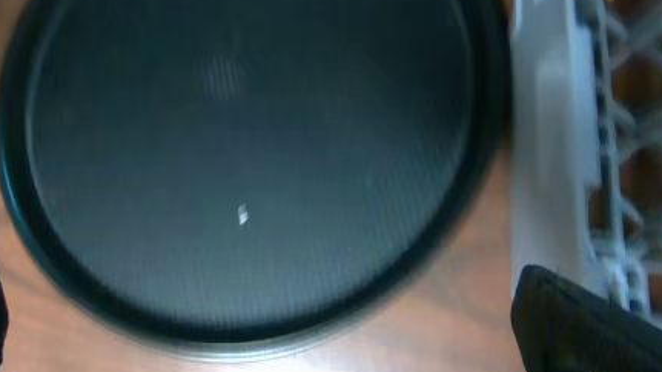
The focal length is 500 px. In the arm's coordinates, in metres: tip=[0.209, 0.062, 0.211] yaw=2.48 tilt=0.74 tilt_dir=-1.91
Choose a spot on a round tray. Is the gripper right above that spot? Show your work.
Round tray: at (255, 77)
Spot straight below the gripper: (359, 280)
Gap right in the image ≈ -0.067 m
Gap up in the image ≈ 0.134 m
Image right, in the arm's axes = (cos(yaw), sin(yaw)) = (cos(2.48), sin(2.48)) = (-0.789, 0.614)
Image up, in the arm's axes = (-sin(yaw), cos(yaw)) = (-0.614, -0.789)
Move = gap right × image right + gap up × image up = -0.067 × (-0.789, 0.614) + 0.134 × (-0.614, -0.789) = (-0.029, -0.147) m
Goal = tip + move = (0.209, 0.062) + (-0.029, -0.147) = (0.180, -0.085) m
Length of the move = √((-0.029)² + (-0.147)²) = 0.150 m
Lined up (within 0.02 m)? 0.150 ≥ 0.02, so no
